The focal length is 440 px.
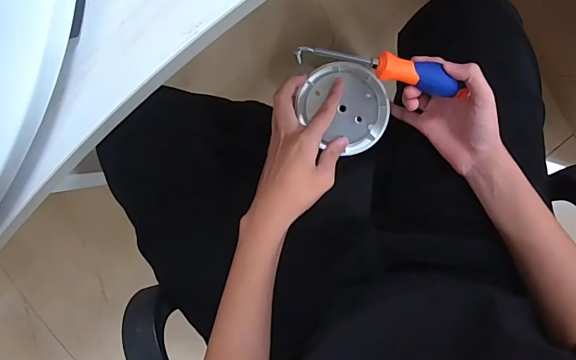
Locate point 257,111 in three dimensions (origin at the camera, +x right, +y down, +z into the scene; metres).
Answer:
(-0.042, -0.095, 0.606)

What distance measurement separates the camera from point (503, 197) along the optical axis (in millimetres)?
410

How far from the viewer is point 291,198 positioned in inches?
17.57

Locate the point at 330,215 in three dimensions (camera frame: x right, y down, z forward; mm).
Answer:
(55, 45, 563)

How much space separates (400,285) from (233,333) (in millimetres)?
177

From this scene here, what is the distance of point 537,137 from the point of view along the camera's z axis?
0.478m

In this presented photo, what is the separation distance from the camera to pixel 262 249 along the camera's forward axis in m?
0.439

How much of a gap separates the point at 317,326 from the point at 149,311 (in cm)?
19.7

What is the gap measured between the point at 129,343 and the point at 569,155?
0.989 m

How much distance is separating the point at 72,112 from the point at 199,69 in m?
0.734

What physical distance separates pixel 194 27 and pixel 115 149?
1.233 feet

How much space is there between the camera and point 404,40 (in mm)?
558

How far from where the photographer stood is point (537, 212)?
1.285ft

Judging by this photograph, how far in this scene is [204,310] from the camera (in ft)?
1.792

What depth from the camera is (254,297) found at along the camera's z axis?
433 millimetres

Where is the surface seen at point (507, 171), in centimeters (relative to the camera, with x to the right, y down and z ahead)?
(22.5, -1.1, 41.0)

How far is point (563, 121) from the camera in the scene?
0.851 meters
